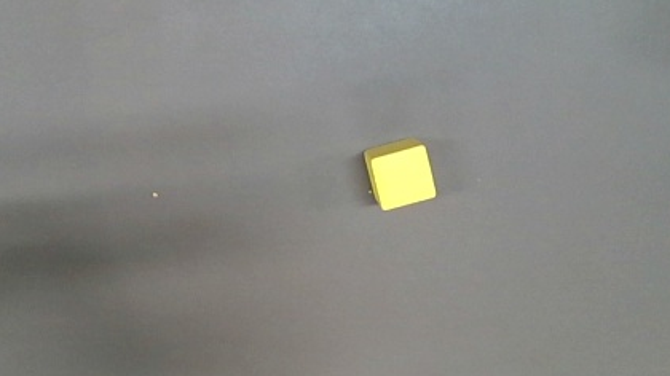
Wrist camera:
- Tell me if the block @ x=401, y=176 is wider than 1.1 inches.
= yes
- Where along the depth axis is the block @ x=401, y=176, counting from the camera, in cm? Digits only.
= 54.4
